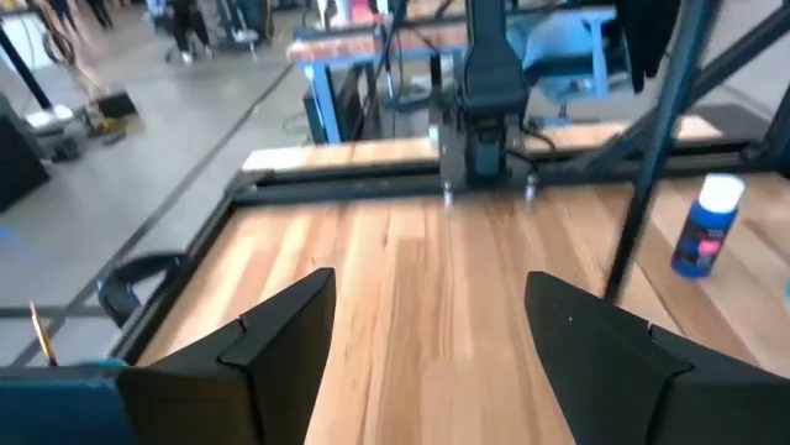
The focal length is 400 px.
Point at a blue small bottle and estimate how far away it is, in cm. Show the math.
Position in the image: (707, 225)
Edges: (685, 276), (730, 174)
Apparent span = √((730 − 685)² + (276 − 174)²) = 111 px
Physical span ≈ 10.4 cm
Distance = focal length × physical span ÷ apparent span = 400 × 10.4 ÷ 111 = 37.5 cm
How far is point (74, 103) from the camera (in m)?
3.56
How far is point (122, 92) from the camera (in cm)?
358.3
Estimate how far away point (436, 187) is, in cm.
55.0
